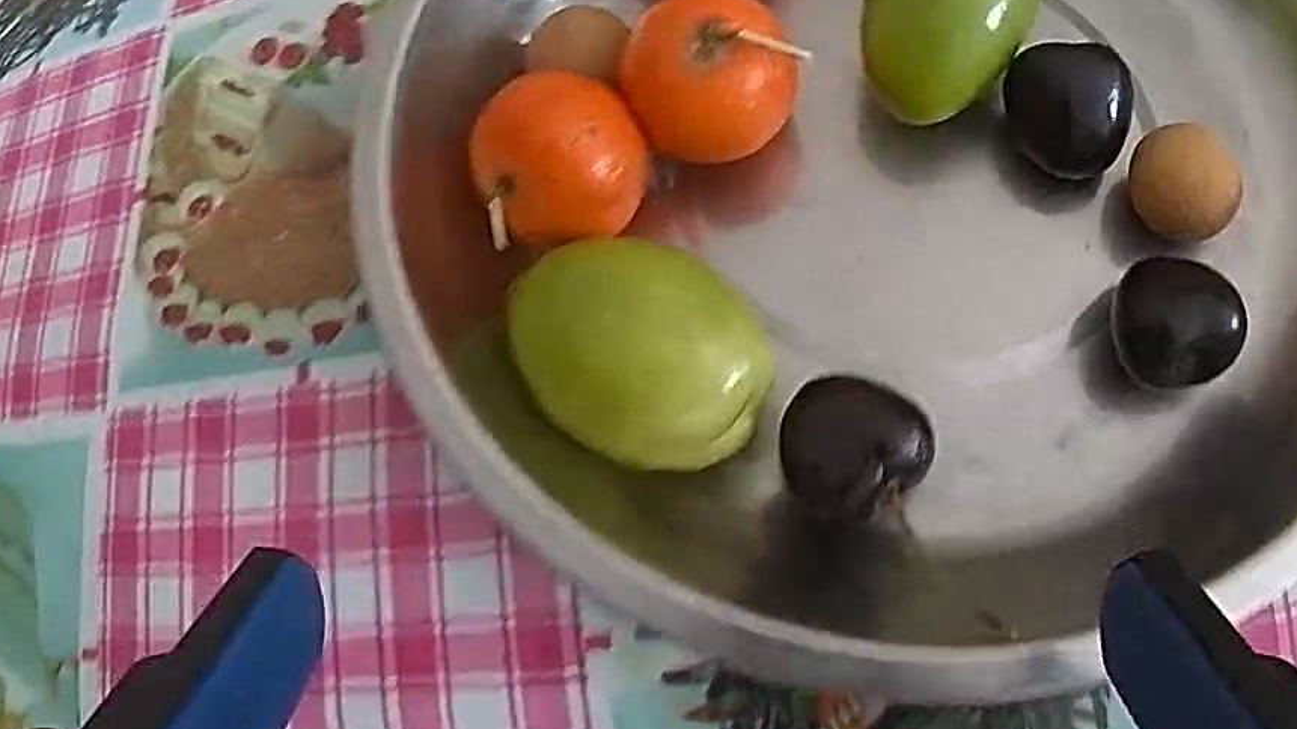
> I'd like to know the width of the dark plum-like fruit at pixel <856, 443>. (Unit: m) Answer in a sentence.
The width across the dark plum-like fruit at pixel <856, 443> works out to 0.027 m.
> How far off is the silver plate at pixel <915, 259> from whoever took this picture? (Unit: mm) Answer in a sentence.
Seen from the camera, the silver plate at pixel <915, 259> lies at a depth of 193 mm.
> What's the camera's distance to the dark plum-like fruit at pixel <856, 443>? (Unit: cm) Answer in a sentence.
The camera is separated from the dark plum-like fruit at pixel <856, 443> by 15.9 cm.
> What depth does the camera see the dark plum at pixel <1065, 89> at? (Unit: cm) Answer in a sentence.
The camera sees the dark plum at pixel <1065, 89> at a depth of 18.0 cm.
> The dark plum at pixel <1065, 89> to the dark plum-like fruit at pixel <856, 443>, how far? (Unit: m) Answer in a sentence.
The actual distance between the dark plum at pixel <1065, 89> and the dark plum-like fruit at pixel <856, 443> is close to 0.087 m.
